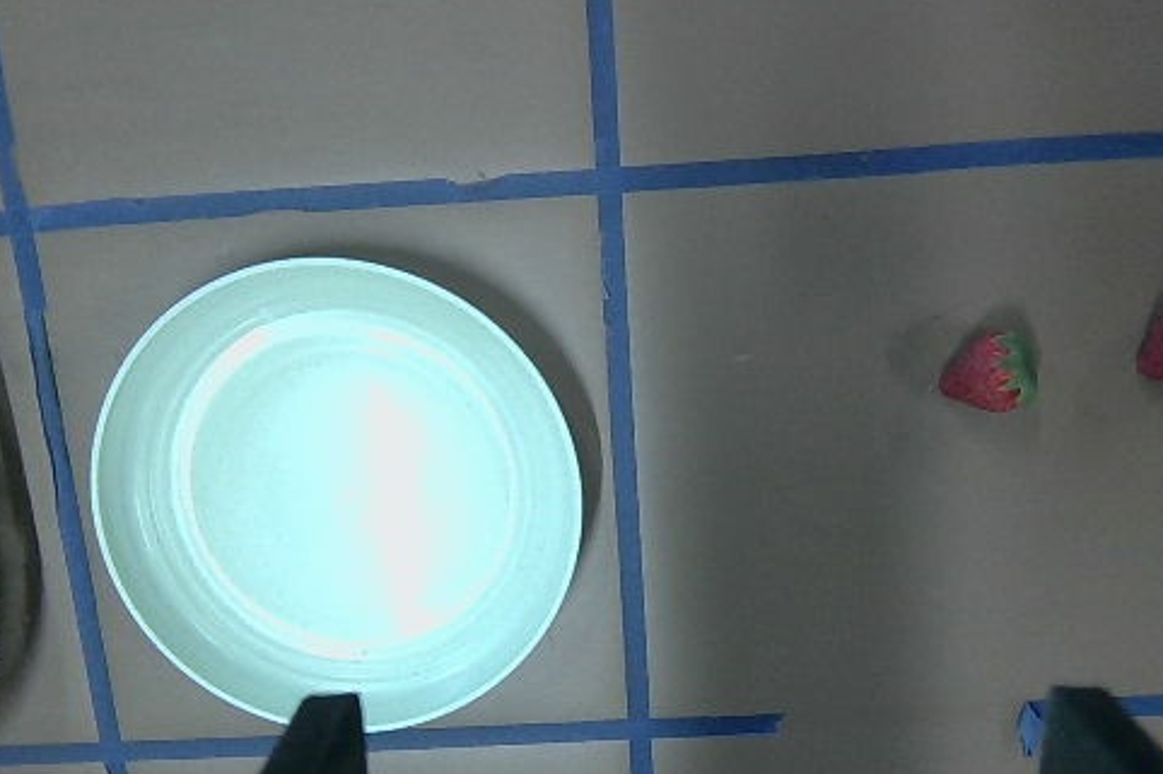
Query: Could you tell me the width of the strawberry at pixel (990, 377)?
Result: Side to side, the width of the strawberry at pixel (990, 377) is about 3.3 cm.
Query: Roughly how far is the strawberry at pixel (990, 377) from the plate at pixel (336, 473) in the actual scene?
Result: The vector from the strawberry at pixel (990, 377) to the plate at pixel (336, 473) has a length of 26.2 cm.
